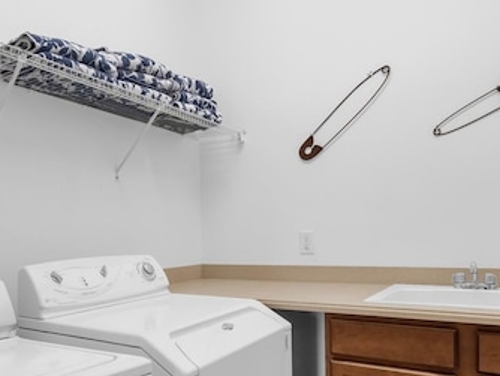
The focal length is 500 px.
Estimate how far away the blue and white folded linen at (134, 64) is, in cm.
188.1
